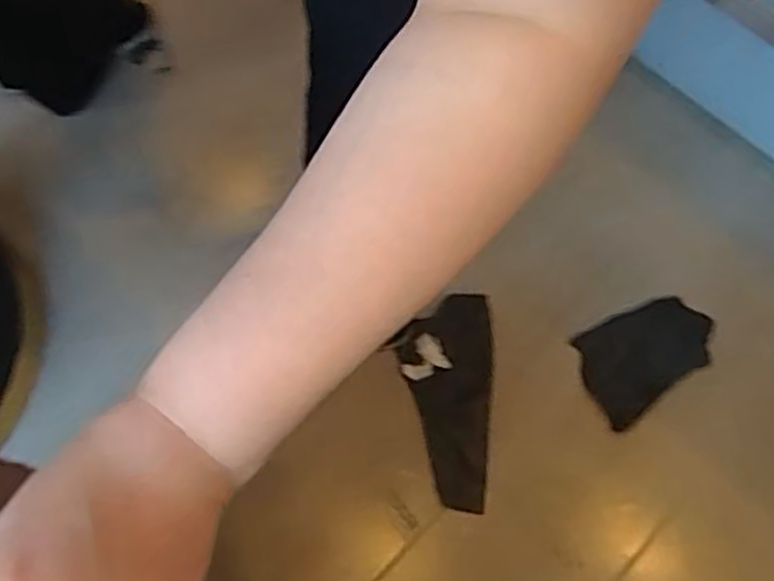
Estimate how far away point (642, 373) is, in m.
0.909
